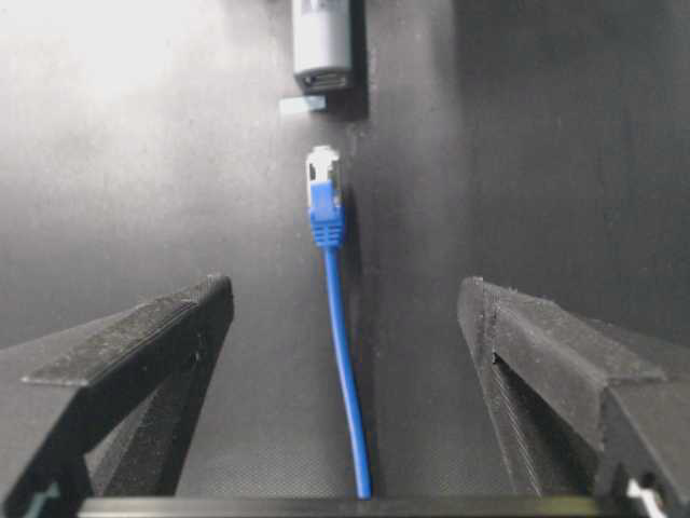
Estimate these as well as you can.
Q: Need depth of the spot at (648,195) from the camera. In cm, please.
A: about 25.2 cm
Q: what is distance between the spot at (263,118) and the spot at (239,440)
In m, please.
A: about 0.122 m
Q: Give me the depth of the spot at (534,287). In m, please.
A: about 0.250 m
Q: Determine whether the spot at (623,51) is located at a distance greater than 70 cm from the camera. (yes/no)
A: no
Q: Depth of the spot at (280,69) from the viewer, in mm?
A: about 275 mm
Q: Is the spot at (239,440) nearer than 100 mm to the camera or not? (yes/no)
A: no
